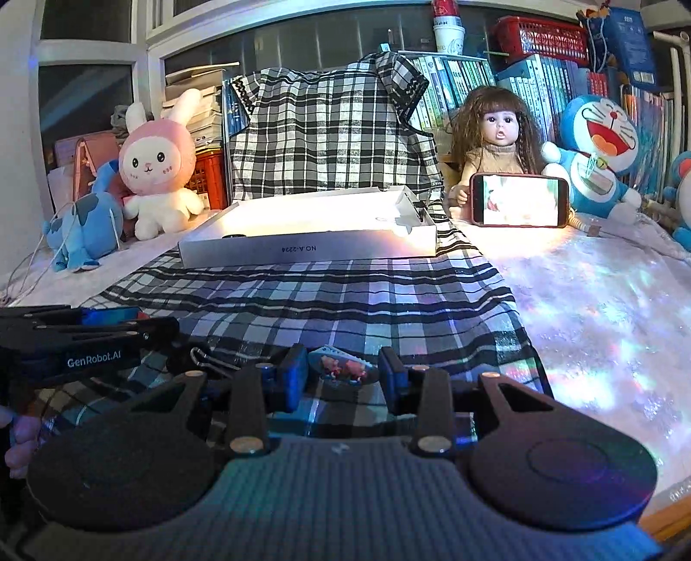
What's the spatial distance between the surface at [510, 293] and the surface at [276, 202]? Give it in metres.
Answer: 0.422 m.
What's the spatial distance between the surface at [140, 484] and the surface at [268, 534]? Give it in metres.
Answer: 0.024 m.
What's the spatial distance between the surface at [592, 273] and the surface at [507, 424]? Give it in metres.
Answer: 0.315 m.
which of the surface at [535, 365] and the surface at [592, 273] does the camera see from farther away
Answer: The surface at [592, 273].
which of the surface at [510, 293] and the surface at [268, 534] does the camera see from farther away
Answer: The surface at [510, 293].
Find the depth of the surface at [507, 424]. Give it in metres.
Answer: 0.057 m.
